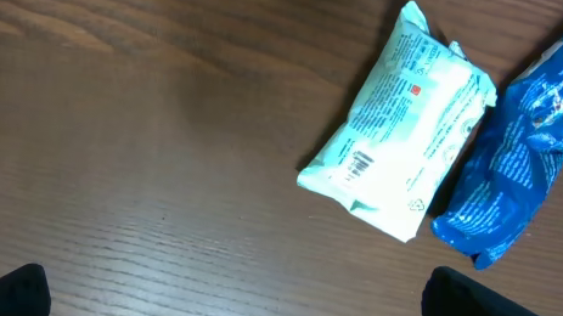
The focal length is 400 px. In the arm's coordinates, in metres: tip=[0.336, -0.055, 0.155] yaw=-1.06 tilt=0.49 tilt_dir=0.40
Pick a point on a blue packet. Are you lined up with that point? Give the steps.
Blue packet: at (553, 106)
Going straight down, the gripper lands at: (217, 207)
Error right in the image ≈ 0.209 m
Error up in the image ≈ 0.066 m
Image right, in the arm's axes = (cos(yaw), sin(yaw)) = (cos(-1.06), sin(-1.06)) = (0.489, -0.872)
Image up, in the arm's axes = (-sin(yaw), cos(yaw)) = (0.872, 0.489)
Move = error right × image right + error up × image up = 0.209 × (0.489, -0.872) + 0.066 × (0.872, 0.489) = (0.160, -0.150) m
New position = tip + move = (0.336, -0.055) + (0.160, -0.150) = (0.496, -0.205) m
Length of the move = √(0.160² + (-0.150)²) = 0.219 m
Lined up (within 0.02 m)? 0.219 ≥ 0.02, so no
